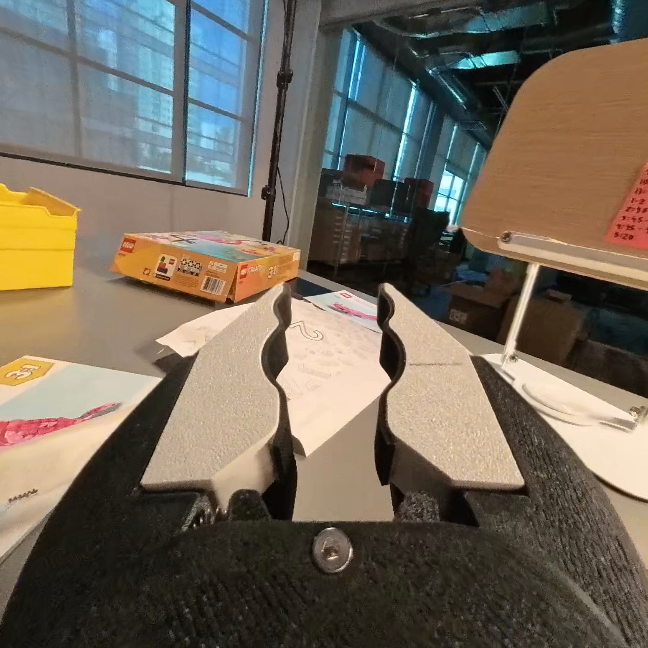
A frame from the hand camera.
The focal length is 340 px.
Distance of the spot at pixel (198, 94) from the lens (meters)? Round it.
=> approx. 3.0 m
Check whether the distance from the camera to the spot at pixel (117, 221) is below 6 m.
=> yes
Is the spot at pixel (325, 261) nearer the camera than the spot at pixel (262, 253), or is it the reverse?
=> the spot at pixel (262, 253)
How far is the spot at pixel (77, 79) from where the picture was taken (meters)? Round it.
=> approx. 2.4 m
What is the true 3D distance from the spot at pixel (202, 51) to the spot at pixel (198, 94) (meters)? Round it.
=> approx. 0.3 m
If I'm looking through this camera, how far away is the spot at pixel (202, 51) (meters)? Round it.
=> approx. 2.9 m
